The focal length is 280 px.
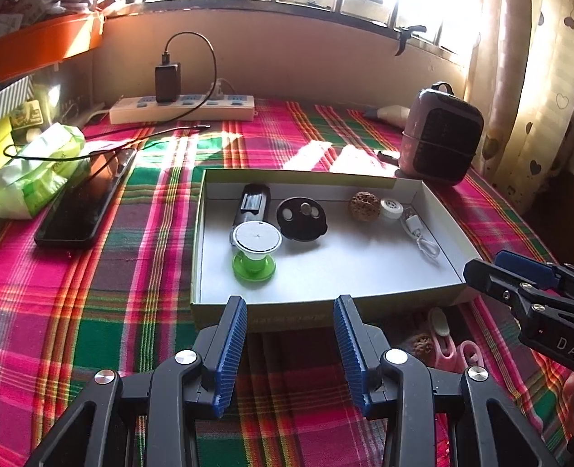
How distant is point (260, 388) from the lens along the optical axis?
0.491 ft

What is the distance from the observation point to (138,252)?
208mm

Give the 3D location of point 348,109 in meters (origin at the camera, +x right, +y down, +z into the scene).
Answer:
(0.140, -0.280, 0.579)

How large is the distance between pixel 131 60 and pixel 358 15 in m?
0.510

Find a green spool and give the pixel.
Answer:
(254, 250)

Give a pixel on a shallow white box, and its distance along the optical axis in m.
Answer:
(289,175), 0.266 m

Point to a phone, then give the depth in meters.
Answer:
[80,205], 0.224 meters

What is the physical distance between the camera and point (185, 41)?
45.1 centimetres

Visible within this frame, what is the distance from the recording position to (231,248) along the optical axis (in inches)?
8.83

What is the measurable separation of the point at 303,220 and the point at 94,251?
18.6 cm

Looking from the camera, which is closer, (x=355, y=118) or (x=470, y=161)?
(x=470, y=161)

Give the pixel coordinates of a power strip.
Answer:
[181, 109]

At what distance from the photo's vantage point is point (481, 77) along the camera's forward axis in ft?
1.451

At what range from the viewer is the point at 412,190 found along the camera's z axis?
30.3 cm

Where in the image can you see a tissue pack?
(35,173)

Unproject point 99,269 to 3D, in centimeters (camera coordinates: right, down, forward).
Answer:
(-15.2, 2.9, 18.9)

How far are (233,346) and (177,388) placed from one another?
0.030 metres

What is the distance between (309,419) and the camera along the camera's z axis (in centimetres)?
13.8

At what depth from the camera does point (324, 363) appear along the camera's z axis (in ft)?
0.550

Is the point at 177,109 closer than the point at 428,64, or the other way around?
the point at 177,109

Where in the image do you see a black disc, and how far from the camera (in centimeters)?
[303, 218], 24.2 centimeters

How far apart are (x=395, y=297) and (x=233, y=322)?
0.381 feet

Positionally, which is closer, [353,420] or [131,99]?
[353,420]
